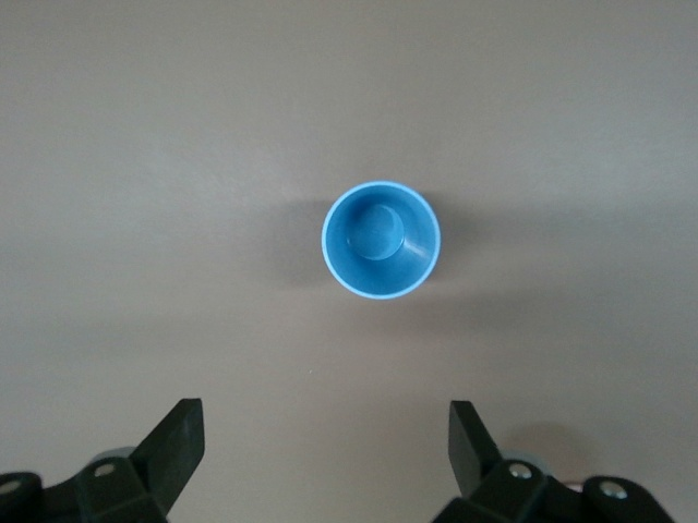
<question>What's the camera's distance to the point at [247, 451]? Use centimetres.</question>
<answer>43.7 cm, roughly.</answer>
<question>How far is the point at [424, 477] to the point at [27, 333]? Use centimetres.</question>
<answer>About 43.1 cm.</answer>
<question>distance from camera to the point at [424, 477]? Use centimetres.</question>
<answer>44.0 cm or so.</answer>
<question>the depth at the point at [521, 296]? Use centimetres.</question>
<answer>41.1 cm.</answer>
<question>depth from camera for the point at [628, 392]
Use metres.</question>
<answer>It's roughly 0.424 m from the lens.</answer>
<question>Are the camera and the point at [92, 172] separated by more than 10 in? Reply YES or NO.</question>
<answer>YES</answer>
